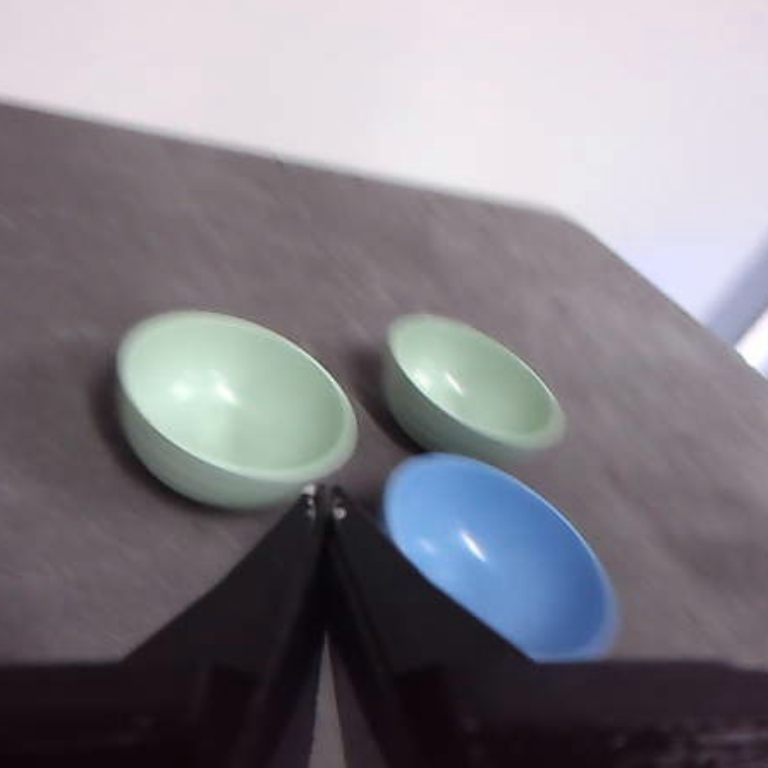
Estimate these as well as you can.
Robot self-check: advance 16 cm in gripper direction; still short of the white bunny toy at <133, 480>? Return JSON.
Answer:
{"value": null}
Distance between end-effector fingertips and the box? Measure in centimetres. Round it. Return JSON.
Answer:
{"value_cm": null}
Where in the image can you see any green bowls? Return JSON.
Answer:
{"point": [234, 408]}
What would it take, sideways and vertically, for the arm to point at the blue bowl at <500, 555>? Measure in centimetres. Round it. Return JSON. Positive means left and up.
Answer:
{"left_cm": -11, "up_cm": -21}
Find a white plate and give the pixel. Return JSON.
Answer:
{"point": null}
